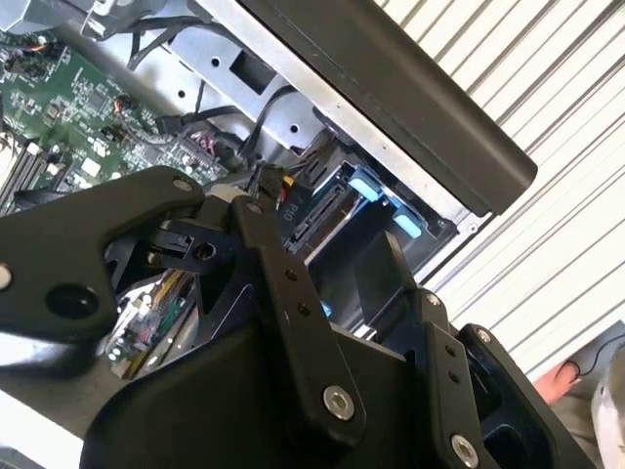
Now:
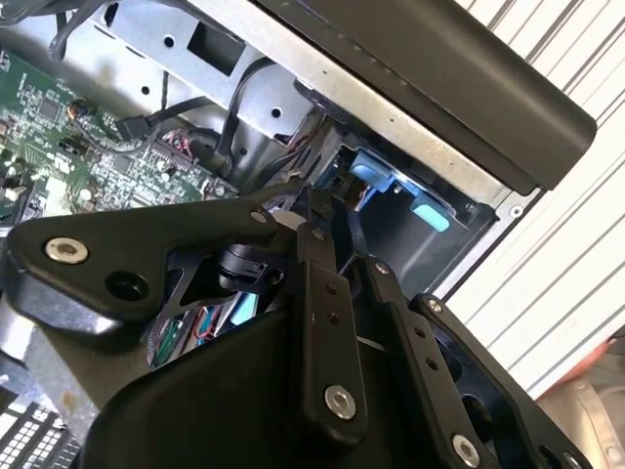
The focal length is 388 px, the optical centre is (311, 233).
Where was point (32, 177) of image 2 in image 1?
[72, 156]
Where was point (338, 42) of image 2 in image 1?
[351, 86]
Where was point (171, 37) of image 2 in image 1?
[217, 59]
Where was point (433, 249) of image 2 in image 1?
[409, 254]
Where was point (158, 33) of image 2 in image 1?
[208, 54]
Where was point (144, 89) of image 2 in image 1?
[180, 92]
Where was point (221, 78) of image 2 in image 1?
[253, 96]
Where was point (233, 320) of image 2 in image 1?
hidden
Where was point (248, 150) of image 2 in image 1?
[263, 156]
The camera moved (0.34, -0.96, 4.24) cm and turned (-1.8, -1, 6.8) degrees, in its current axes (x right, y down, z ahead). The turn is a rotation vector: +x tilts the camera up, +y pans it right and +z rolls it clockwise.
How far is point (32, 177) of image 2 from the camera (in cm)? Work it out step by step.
In image 1: (72, 156)
Lens distortion: small
Corrected for the turn = (72, 156) rotated by (1.8, 1, -6.8) degrees = (72, 173)
Shift in x = 72 - 32 = 40 px
Pixels from centre = 72 - 311 = -239 px
Depth = (focal length · move right - pixels from centre · move ahead) / shift = (388 · 0.34 - (-239) · 4.24) / 40 = (131.92 - (-1013.36)) / 40 = 1145.28 / 40 = 28.6 cm
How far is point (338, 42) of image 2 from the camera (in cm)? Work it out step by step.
In image 1: (351, 86)
Lens distortion: small
Corrected for the turn = (351, 86) rotated by (1.8, 1, -6.8) degrees = (340, 67)
Shift in y = 67 - 42 = 25 px
Pixels from centre = 67 - 233 = -166 px
Depth = (focal length · move down - pixels from centre · move ahead) / shift = (388 · (-0.96) - (-166) · 4.24) / 25 = (-372.48 - (-703.84)) / 25 = 331.36 / 25 = 13.3 cm
